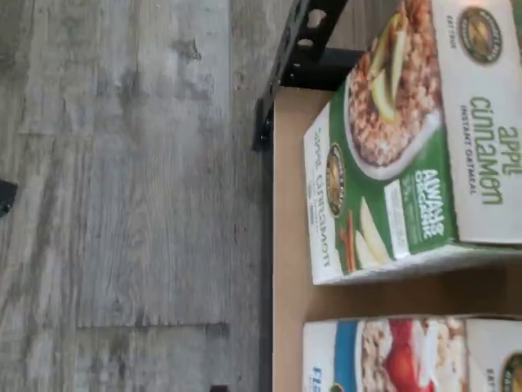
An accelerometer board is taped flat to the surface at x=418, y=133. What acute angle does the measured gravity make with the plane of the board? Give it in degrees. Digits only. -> 9
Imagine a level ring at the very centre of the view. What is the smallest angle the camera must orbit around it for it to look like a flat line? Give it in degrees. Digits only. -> 73
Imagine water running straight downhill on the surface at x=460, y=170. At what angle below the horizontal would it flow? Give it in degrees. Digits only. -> 3
